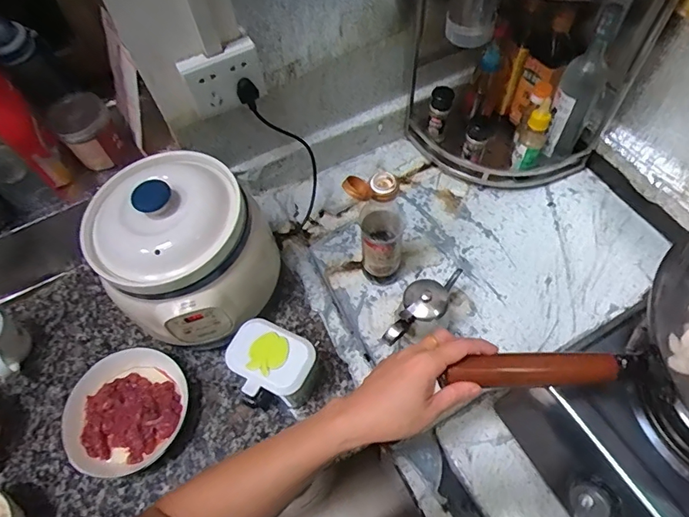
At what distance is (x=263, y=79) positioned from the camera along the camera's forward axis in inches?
27.17

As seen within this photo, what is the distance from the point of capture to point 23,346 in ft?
2.284

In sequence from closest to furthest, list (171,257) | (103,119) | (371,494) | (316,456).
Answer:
(316,456) < (171,257) < (103,119) < (371,494)

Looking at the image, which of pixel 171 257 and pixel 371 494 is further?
pixel 371 494

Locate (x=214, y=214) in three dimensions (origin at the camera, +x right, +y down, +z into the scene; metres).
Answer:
(-0.167, -0.057, 0.598)

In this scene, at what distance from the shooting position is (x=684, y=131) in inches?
27.62

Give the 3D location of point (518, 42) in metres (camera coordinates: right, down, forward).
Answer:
(0.290, -0.361, 0.777)

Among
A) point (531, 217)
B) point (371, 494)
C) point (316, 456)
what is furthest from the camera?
point (371, 494)

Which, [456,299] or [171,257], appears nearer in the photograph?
[171,257]

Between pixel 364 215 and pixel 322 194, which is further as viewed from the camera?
pixel 322 194

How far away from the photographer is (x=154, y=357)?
0.695 metres

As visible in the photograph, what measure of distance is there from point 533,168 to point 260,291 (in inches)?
20.27

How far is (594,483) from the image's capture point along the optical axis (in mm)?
517

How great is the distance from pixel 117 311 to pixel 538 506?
668 mm

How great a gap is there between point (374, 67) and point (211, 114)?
29.7 cm

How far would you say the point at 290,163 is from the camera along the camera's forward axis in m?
0.844

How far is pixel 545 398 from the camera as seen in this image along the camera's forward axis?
77.7 cm

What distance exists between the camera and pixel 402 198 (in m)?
0.859

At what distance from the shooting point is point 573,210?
32.52 inches

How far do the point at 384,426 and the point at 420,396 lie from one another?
38mm

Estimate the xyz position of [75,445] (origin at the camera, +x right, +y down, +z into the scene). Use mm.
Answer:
(-367, 255, 637)

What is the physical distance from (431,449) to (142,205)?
1.627 ft

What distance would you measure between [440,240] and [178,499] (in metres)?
0.571
